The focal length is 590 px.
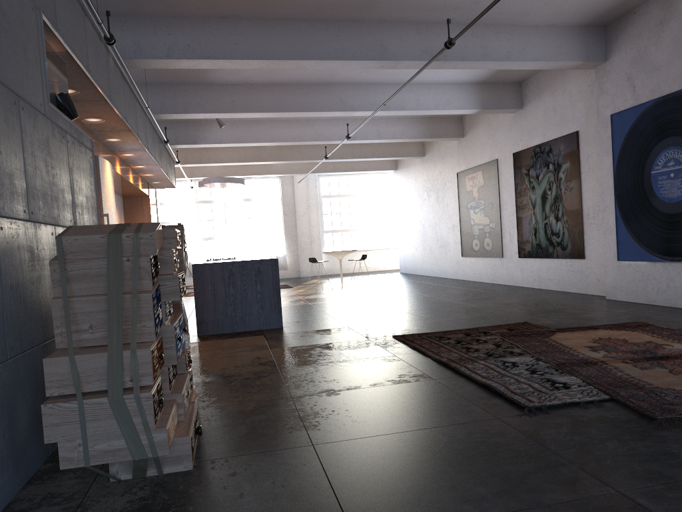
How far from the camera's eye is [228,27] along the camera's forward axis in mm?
7315

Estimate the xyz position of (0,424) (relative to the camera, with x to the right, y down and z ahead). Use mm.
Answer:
(-1668, 710, 2695)

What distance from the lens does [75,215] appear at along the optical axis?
14.2 feet

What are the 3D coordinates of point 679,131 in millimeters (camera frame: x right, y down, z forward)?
(3860, -1697, 7263)

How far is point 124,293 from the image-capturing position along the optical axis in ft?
9.74

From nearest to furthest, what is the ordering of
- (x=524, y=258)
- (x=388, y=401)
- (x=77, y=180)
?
(x=388, y=401) < (x=77, y=180) < (x=524, y=258)

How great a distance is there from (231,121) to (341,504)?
11.7 m

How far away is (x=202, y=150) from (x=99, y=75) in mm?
10203

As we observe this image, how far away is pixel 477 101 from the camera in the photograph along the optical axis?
11.2 meters

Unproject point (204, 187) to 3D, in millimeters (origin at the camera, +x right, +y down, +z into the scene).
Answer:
(-3787, -1920, 13840)

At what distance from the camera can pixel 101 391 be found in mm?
2800

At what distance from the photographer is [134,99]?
7.96 metres

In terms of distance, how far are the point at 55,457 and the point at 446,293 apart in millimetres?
8863

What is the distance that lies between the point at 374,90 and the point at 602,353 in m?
7.22

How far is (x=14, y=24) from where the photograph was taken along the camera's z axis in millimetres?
3310

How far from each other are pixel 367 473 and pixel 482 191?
1130 cm

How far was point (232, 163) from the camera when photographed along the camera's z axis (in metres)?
15.9

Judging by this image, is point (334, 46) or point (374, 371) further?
point (334, 46)

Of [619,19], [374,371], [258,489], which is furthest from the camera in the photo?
[619,19]

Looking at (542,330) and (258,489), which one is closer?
(258,489)

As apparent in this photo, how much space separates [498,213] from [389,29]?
590 centimetres

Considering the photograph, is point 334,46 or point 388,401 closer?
point 388,401

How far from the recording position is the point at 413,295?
1171cm
